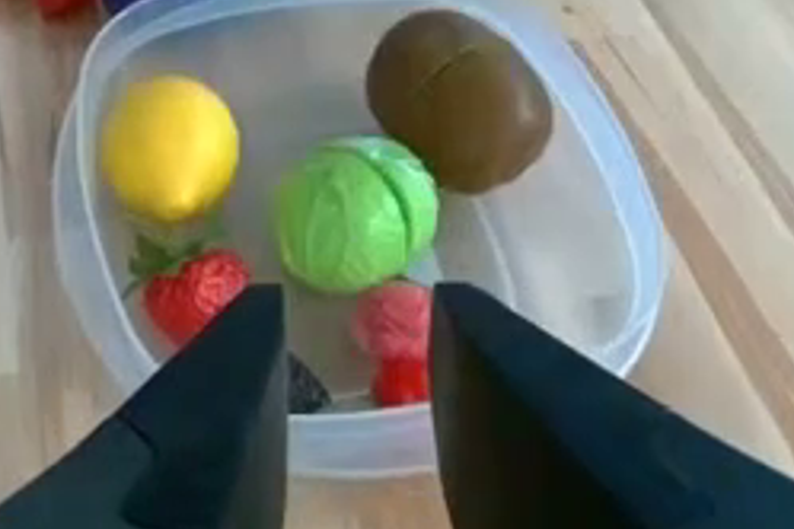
**Would a gripper entering from the right border of the photo reach the tupperware sooner than one entering from the left border? Answer in JSON.**
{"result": "no"}

**Which way should the gripper drift, left or right, to steer clear of the tupperware? Answer in JSON.**
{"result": "right"}

**After mirroring the image top-to-bottom, which would appear higher, the yellow lemon or the tupperware? Answer in JSON.**
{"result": "the yellow lemon"}

